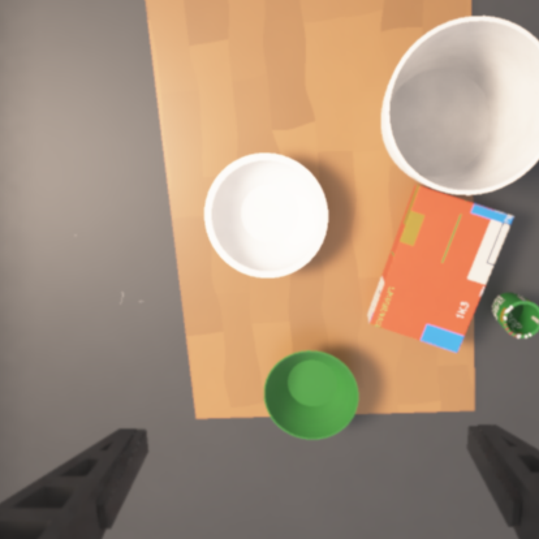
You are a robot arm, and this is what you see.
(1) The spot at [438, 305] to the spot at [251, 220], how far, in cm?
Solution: 17 cm
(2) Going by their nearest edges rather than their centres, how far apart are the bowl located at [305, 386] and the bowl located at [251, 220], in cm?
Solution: 7 cm
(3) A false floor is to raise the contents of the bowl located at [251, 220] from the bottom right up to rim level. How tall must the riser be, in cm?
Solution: 3 cm
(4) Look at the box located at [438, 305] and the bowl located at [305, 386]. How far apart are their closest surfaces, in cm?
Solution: 4 cm
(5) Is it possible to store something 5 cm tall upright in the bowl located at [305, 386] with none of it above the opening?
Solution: No
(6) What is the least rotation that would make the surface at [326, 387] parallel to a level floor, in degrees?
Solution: 0 degrees
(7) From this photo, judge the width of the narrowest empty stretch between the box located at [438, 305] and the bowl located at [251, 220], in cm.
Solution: 6 cm
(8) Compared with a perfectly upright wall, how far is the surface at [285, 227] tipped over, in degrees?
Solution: 89 degrees
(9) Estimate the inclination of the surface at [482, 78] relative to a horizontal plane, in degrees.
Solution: 84 degrees
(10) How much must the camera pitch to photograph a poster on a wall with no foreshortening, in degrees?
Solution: 77 degrees
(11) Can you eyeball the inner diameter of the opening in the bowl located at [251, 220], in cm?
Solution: 9 cm
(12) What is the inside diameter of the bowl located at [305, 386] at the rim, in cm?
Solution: 8 cm
